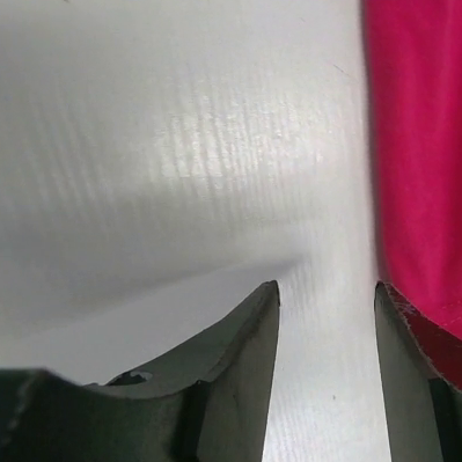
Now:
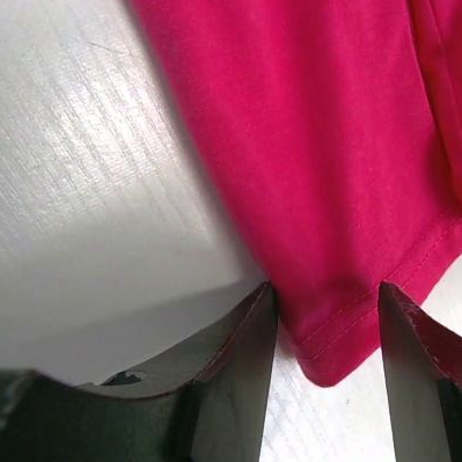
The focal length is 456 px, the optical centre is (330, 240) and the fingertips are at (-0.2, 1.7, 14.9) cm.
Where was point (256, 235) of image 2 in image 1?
[397, 228]
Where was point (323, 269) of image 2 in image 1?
[440, 269]
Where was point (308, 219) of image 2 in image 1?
[439, 227]
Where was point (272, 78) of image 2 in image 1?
[442, 118]
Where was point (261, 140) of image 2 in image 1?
[422, 160]
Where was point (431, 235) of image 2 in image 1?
out of view
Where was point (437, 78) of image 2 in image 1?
out of view
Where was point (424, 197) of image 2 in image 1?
out of view
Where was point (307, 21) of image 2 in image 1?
out of view
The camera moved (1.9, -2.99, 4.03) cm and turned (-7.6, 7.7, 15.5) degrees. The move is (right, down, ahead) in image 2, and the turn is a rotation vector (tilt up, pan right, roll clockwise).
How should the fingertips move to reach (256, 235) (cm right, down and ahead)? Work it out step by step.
In image 1: (397, 228)
Lens distortion: small
Corrected for the turn = (397, 228) rotated by (7.6, -7.7, -15.5) degrees = (323, 159)
Shift in y = 159 - 235 = -76 px
Pixels from centre = 159 - 240 = -81 px
Depth = (focal length * move down - pixels from centre * move ahead) / shift = (456 * (-2.99) - (-81) * 4.03) / (-76) = (-1363.44 - (-326.43)) / (-76) = -1037.01 / (-76) = 13.6 cm
Right of the camera = (x - centre x) * depth / focal length = (256 - 330) * 13.6 / 456 = -2.2 cm
Down from the camera = (y - centre y) * depth / focal length = (235 - 240) * 13.6 / 456 = -0.1 cm
Offset = (right, down, depth) - fingertips = (-2.2, -0.1, 13.6) - (-0.2, 1.7, 14.9) = (-2.0, -1.8, -1.3) cm
Would closing now pinch that exact spot? no
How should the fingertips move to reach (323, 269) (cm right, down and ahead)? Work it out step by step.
In image 1: (440, 269)
Lens distortion: small
Corrected for the turn = (440, 269) rotated by (7.6, -7.7, -15.5) degrees = (373, 187)
Shift in y = 187 - 269 = -82 px
Pixels from centre = 187 - 240 = -53 px
Depth = (focal length * move down - pixels from centre * move ahead) / shift = (456 * (-2.99) - (-53) * 4.03) / (-82) = (-1363.44 - (-213.59)) / (-82) = -1149.85 / (-82) = 14.0 cm
Right of the camera = (x - centre x) * depth / focal length = (323 - 330) * 14.0 / 456 = -0.2 cm
Down from the camera = (y - centre y) * depth / focal length = (269 - 240) * 14.0 / 456 = 0.9 cm
Offset = (right, down, depth) - fingertips = (-0.2, 0.9, 14.0) - (-0.2, 1.7, 14.9) = (0.0, -0.8, -0.9) cm
Would closing now pinch that exact spot? maybe
